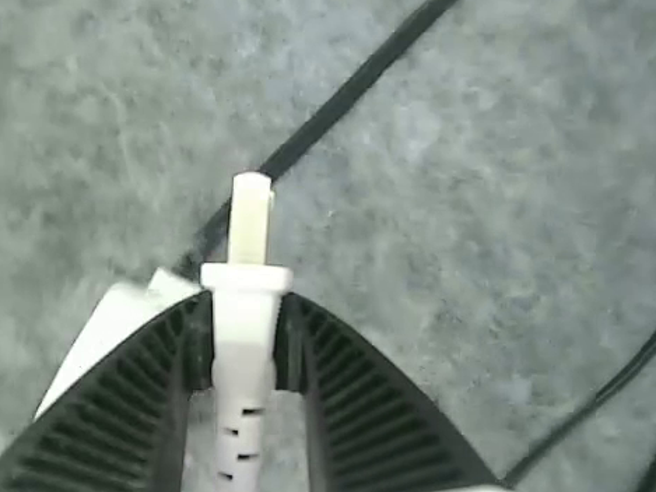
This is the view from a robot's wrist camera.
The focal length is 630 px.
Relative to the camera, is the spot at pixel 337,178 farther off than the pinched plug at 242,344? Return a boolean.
True
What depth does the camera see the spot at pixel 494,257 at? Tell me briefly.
Estimated at 6.5 inches.
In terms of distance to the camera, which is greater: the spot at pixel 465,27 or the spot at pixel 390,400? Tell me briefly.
The spot at pixel 465,27, by depth.
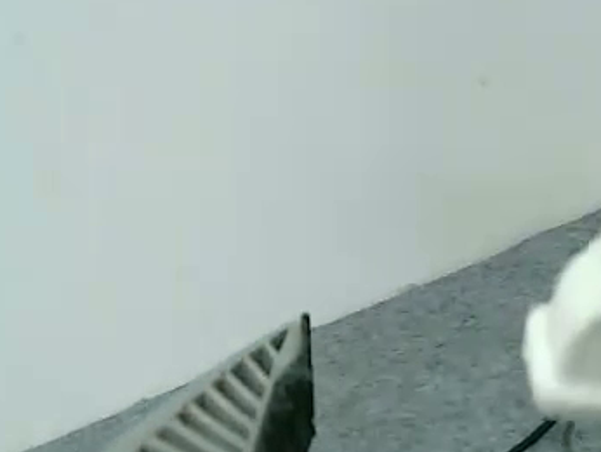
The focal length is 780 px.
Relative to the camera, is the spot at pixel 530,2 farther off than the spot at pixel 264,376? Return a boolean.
True
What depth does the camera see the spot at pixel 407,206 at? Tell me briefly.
Estimated at 20.7 inches.
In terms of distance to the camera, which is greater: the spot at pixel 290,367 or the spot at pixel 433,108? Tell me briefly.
The spot at pixel 433,108, by depth.
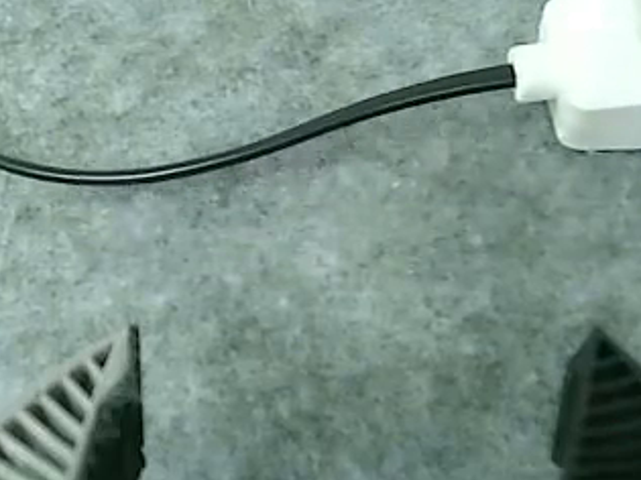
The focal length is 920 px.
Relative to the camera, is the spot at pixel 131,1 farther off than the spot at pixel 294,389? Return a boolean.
True
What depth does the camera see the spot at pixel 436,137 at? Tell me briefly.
Estimated at 7.4 inches.
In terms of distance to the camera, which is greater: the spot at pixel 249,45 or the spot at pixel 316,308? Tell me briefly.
The spot at pixel 249,45, by depth.
